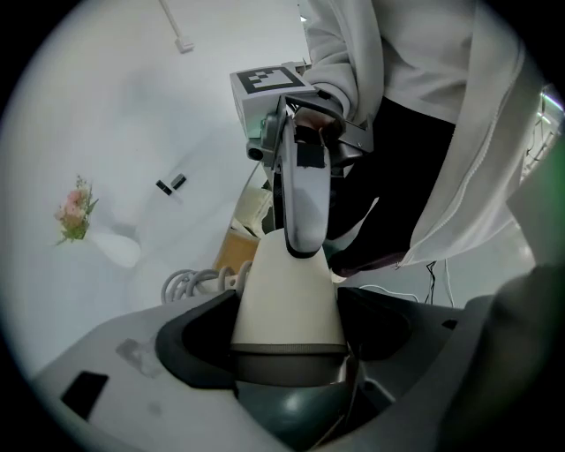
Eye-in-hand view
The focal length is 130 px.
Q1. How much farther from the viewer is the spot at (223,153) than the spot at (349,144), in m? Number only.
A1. 0.364

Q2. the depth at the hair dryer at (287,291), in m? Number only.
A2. 0.069

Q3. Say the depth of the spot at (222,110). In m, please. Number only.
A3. 0.660

